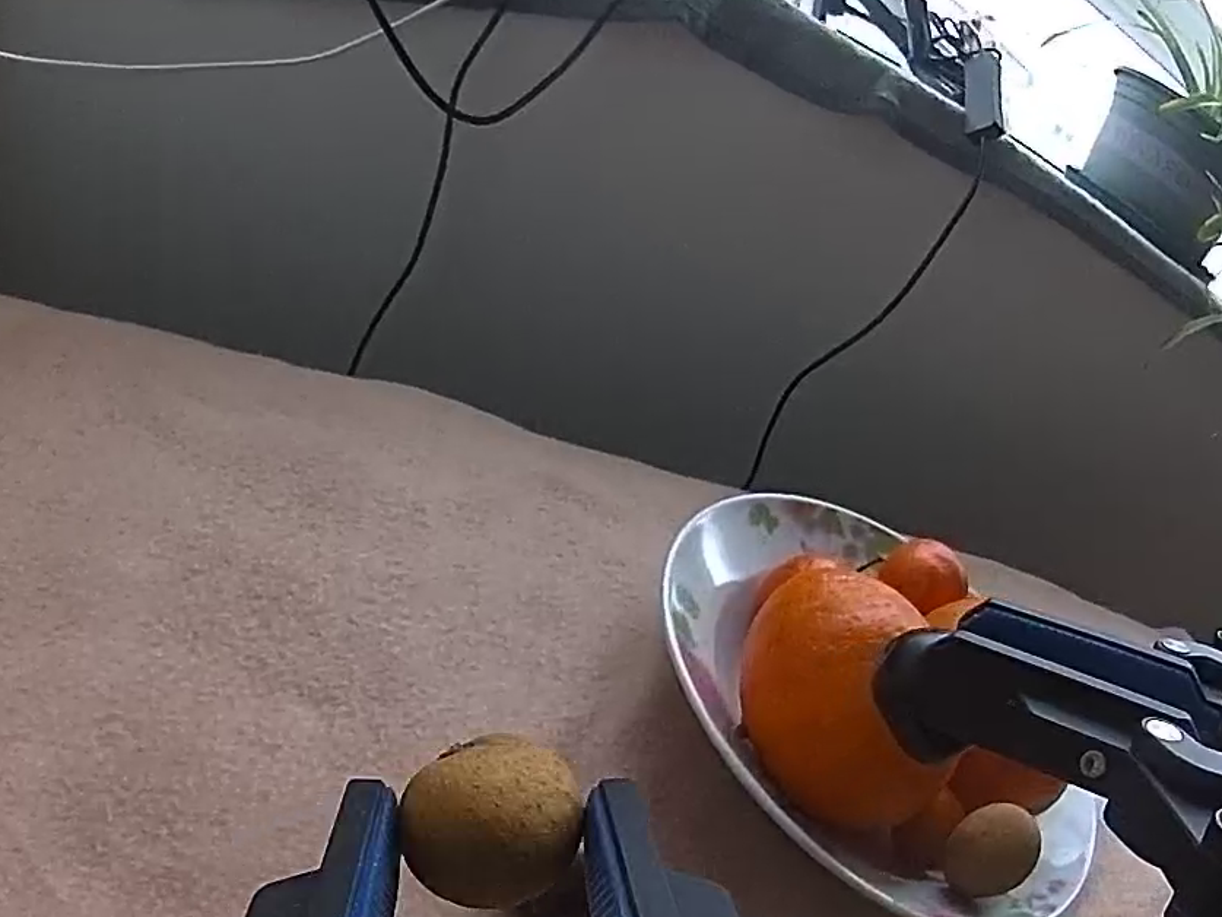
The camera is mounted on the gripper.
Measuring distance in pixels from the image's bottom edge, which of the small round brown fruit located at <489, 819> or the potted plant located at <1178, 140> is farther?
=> The potted plant
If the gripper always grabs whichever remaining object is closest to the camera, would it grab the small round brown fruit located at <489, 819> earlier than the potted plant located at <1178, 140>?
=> Yes
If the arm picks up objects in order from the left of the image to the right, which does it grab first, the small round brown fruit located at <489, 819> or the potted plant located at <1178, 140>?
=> The small round brown fruit
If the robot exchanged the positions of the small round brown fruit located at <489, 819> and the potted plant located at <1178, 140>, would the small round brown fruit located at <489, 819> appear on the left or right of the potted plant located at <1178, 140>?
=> Right
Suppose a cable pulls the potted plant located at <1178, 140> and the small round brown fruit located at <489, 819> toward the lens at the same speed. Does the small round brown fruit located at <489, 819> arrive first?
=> Yes
